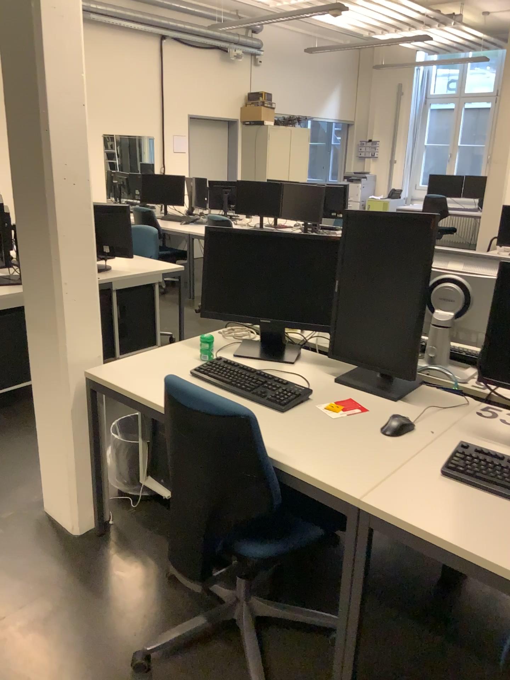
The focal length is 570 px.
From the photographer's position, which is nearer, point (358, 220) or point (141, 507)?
point (358, 220)

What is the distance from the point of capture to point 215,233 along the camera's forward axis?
2.29 metres

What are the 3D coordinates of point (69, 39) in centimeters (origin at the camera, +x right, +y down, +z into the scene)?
(-59, -94, 182)

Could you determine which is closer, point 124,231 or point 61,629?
point 61,629

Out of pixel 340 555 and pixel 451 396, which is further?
pixel 451 396

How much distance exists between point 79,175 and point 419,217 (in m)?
1.18

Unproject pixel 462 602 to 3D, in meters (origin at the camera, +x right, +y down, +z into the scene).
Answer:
(0.76, 0.99, 2.06)

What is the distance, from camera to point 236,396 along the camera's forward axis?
1.89m

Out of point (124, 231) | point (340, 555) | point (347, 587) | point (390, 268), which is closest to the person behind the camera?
point (347, 587)

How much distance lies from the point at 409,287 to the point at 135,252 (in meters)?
2.84

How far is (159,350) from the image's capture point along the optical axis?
2.33 m

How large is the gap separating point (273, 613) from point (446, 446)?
0.76 m

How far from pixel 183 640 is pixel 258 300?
1.23 m

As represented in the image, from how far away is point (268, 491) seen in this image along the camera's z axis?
4.82ft

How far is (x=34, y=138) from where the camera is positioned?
192cm

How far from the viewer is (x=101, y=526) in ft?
7.78

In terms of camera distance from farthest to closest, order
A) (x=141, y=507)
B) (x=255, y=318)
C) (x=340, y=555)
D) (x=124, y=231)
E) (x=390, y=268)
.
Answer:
1. (x=124, y=231)
2. (x=141, y=507)
3. (x=255, y=318)
4. (x=390, y=268)
5. (x=340, y=555)

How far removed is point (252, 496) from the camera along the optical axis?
1.48m

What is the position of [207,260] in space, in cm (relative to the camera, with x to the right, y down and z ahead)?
(-19, -29, 230)

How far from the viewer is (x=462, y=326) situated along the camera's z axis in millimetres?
2193

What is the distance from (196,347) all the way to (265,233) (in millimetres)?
546

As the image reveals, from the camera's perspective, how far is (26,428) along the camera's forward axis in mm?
3203

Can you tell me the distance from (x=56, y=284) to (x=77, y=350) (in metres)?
0.26
